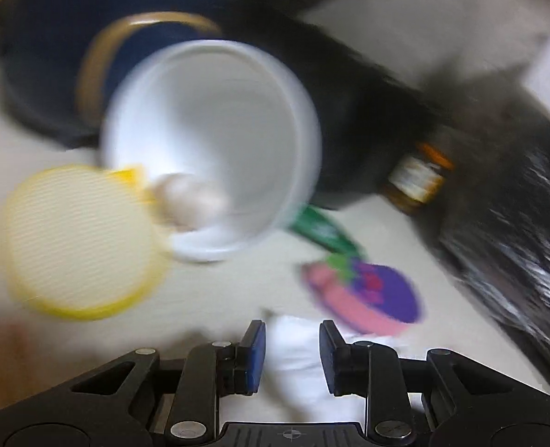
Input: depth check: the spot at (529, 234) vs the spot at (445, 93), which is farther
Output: the spot at (445, 93)
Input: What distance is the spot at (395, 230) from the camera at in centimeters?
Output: 47.6 centimetres
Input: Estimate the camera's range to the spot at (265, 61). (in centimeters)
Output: 18.8 centimetres
